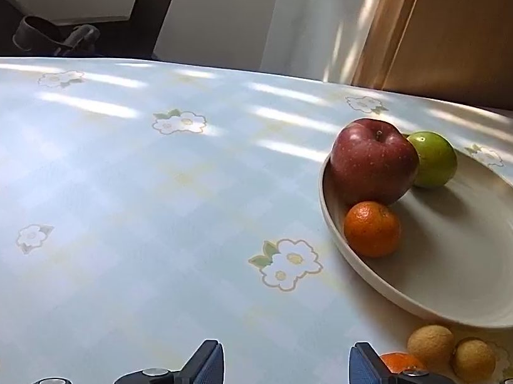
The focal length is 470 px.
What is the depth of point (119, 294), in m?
0.250
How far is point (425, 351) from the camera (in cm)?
24.6
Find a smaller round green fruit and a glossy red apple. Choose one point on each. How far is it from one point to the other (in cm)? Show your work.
Smaller round green fruit: at (436, 157), depth: about 35.2 cm
Glossy red apple: at (374, 163), depth: about 29.6 cm
Gap in the image plane: about 6.4 cm
Depth gap = 35.2 - 29.6 = 5.6 cm
Distance = sqrt(gap in the image plane^2 + depth gap^2) = sqrt(6.4^2 + 5.6^2) = 8.5 cm
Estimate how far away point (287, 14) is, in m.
0.931
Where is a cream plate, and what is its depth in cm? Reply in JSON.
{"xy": [475, 259], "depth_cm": 33.2}
